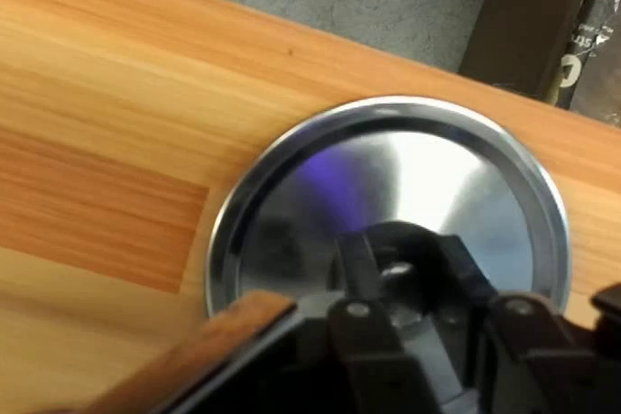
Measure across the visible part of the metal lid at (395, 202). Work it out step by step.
Real size: about 8.9 cm
Endpoints: (223, 204), (561, 202)
Size in the image = sqrt((561 - 223)^2 + (204 - 202)^2) = 338 px
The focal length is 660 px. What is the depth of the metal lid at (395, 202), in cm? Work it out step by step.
Distance = focal length * real size / size in the image = 660 * 8.9 / 338 = 17.4 cm
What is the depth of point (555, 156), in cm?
17.7
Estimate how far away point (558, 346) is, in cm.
10.8
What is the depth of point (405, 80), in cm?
17.0
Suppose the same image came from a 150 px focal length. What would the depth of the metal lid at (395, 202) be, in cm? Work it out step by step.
Distance = focal length * real size / size in the image = 150 * 8.9 / 338 = 3.9 cm
